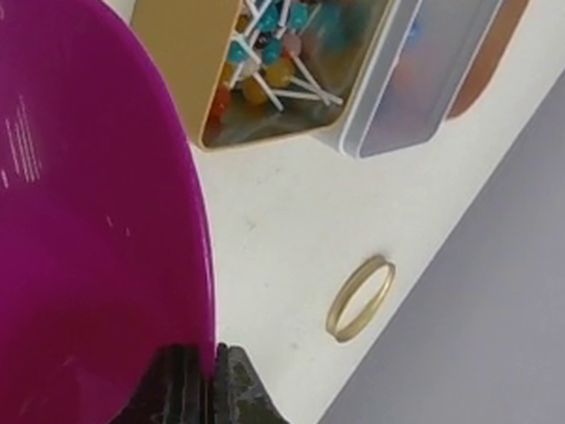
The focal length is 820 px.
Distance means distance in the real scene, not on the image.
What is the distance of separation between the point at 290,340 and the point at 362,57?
32.2cm

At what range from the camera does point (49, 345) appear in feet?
0.465

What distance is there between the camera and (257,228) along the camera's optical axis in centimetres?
52.0

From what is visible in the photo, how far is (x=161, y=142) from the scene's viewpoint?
0.128 m

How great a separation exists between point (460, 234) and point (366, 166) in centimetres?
32.7

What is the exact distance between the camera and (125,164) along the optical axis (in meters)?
0.133

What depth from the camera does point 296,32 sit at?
1.373 ft

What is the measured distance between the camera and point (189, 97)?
12.66 inches

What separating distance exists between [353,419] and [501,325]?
18.8 cm

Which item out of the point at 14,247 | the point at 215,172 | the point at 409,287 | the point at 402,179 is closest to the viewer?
the point at 14,247

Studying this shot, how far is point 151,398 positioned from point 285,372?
0.605m

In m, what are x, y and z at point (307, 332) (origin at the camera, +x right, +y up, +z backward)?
(0.020, -0.103, -0.696)

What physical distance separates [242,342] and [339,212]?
0.394ft

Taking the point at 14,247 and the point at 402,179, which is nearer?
the point at 14,247

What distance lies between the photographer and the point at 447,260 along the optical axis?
0.895 meters

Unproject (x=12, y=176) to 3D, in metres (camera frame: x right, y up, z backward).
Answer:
(-0.046, 0.006, -0.136)

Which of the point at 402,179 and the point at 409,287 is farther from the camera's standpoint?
the point at 409,287

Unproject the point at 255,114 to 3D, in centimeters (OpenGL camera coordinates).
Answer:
(-1.4, 4.6, -38.7)

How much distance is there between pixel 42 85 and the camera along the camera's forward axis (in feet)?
0.435

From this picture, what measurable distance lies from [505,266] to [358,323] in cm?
19.7

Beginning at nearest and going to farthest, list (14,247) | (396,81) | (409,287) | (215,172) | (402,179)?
1. (14,247)
2. (215,172)
3. (396,81)
4. (402,179)
5. (409,287)

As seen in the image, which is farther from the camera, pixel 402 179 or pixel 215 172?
pixel 402 179

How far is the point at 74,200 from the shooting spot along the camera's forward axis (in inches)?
5.40
